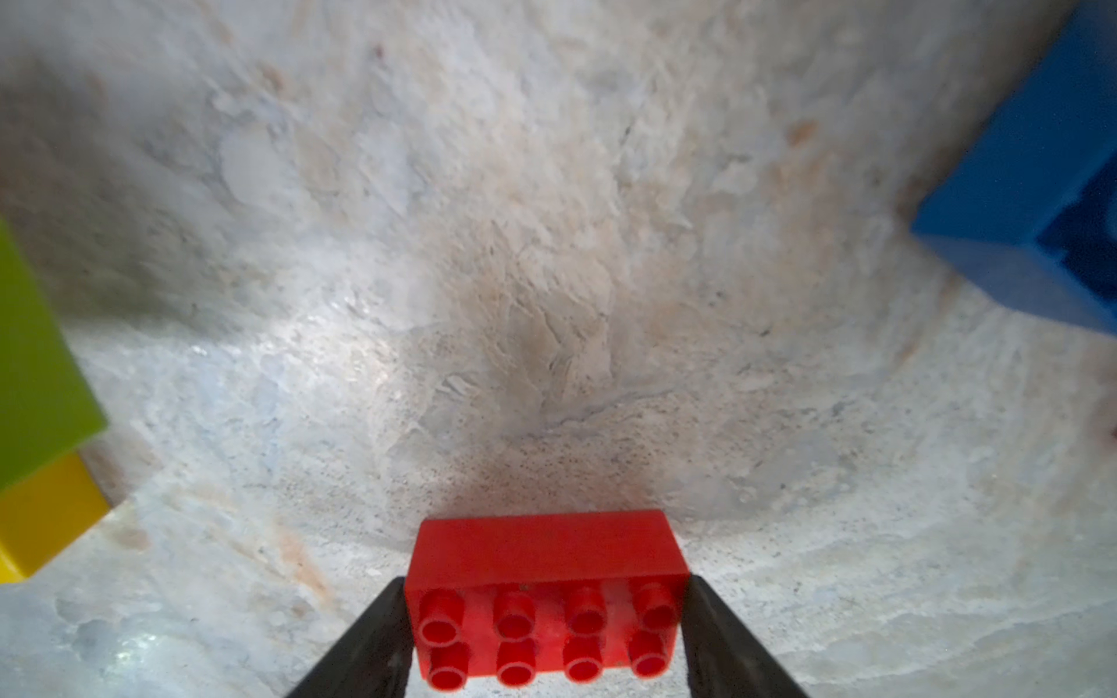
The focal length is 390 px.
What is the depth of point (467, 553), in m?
0.092
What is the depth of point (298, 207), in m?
0.072
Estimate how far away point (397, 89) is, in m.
0.066
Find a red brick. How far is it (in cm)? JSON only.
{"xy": [544, 579], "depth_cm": 8.6}
